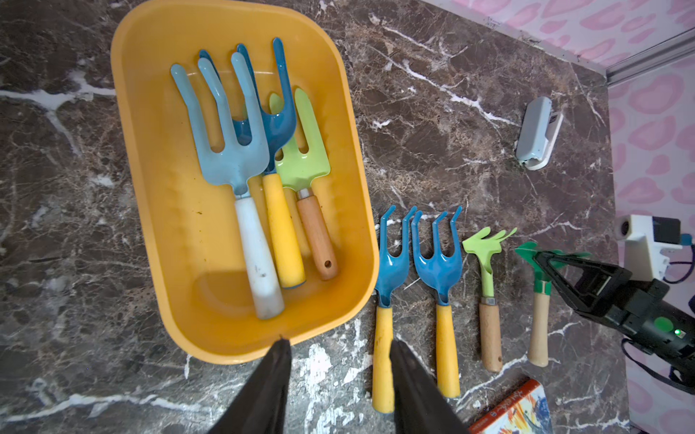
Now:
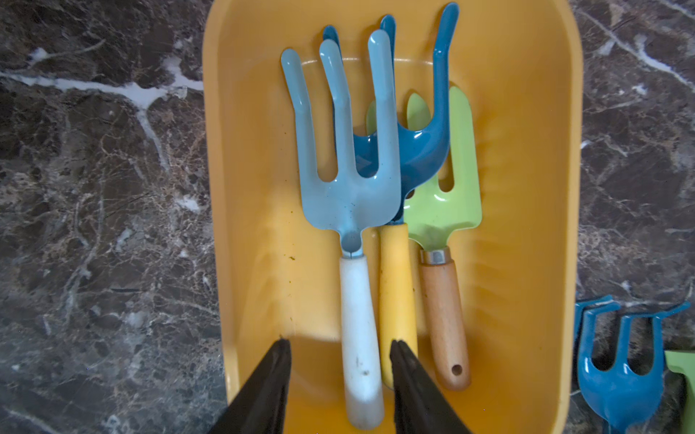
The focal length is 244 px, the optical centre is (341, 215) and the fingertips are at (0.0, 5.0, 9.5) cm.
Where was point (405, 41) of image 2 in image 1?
[261, 60]
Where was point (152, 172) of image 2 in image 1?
[65, 158]
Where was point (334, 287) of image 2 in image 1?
[235, 228]
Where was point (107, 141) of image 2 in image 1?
[17, 136]
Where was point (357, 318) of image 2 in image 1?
[252, 238]
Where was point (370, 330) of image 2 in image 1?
[263, 245]
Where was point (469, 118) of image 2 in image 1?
[310, 106]
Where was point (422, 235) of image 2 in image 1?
[295, 184]
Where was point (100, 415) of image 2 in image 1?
[24, 380]
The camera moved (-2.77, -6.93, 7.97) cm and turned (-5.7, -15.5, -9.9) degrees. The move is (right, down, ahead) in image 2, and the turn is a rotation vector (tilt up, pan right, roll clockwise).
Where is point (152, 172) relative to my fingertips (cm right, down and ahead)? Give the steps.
Match in image 1: (65, 158)
Lens distortion: small
Corrected for the turn = (65, 158) rotated by (5.7, 15.5, 9.9) degrees = (189, 113)
Disparity in y = 113 − 172 = -59 px
Pixels from centre = 113 − 215 = -102 px
Depth = (focal length × move down − pixels from centre × move ahead) / disparity = (244 × (-6.93) − (-102) × 7.97) / (-59) = (-1690.92 − (-812.94)) / (-59) = -877.98 / (-59) = 14.9 cm
Right of the camera = (x − centre x) × depth / focal length = (152 − 341) × 14.9 / 244 = -11.5 cm
Down from the camera = (y − centre y) × depth / focal length = (172 − 215) × 14.9 / 244 = -2.6 cm
Offset = (right, down, depth) − fingertips = (-11.5, -2.6, 14.9) − (0.0, 5.0, 9.5) = (-11.5, -7.6, 5.4) cm
Between the fingers? no
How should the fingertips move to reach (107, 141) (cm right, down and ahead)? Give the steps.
Match in image 1: (17, 136)
Lens distortion: small
Corrected for the turn = (17, 136) rotated by (5.7, 15.5, 9.9) degrees = (160, 92)
Disparity in x = 160 − 107 = 53 px
Pixels from centre = 160 − 341 = -181 px
Depth = (focal length × move right − pixels from centre × move ahead) / disparity = (244 × (-2.77) − (-181) × 7.97) / 53 = (-675.88 − (-1442.57)) / 53 = 766.69 / 53 = 14.5 cm
Right of the camera ≈ -14.0 cm
Down from the camera ≈ -4.1 cm
Offset = (right, down, depth) − fingertips = (-14.0, -4.1, 14.5) − (0.0, 5.0, 9.5) = (-14.0, -9.1, 5.0) cm
Between the fingers? no
